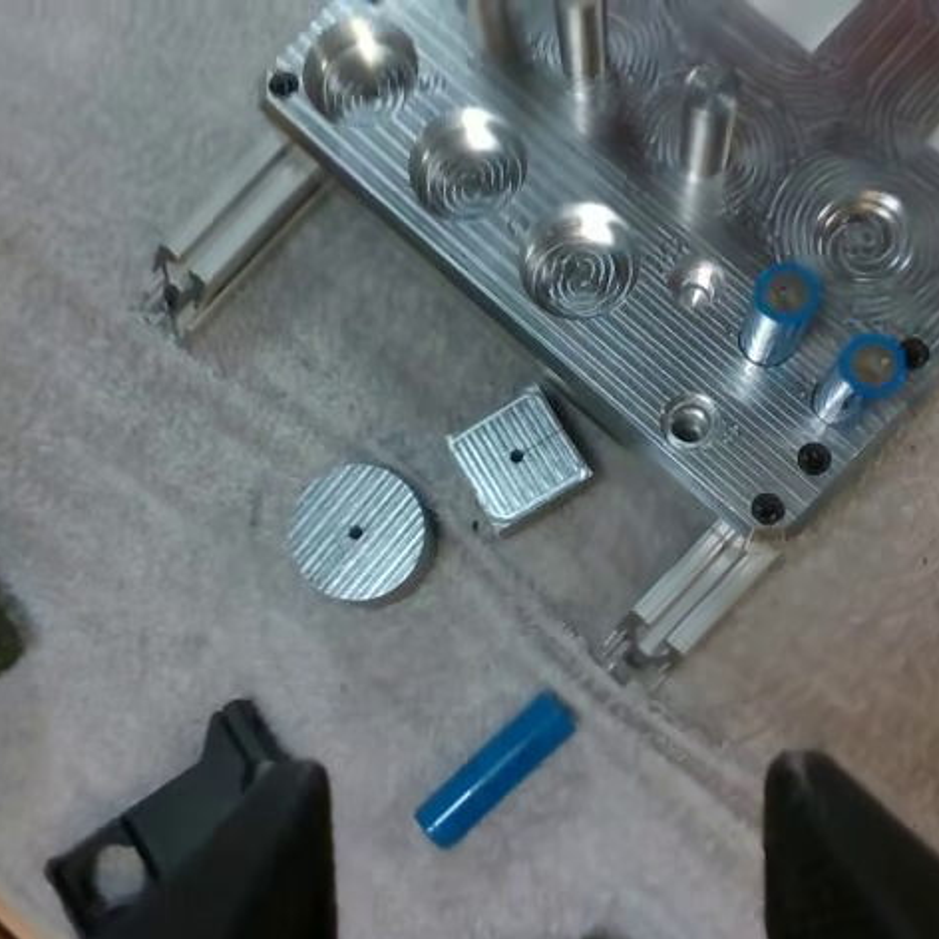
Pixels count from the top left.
1. What's the biggest dimension of the blue cylinder seen at <536, 735>?
6.6 centimetres
2. How wide must the gripper open to fit around the blue cylinder seen at <536, 735>?
1.7 centimetres
3. camera to the blue cylinder seen at <536, 735> distance pls
42.7 centimetres
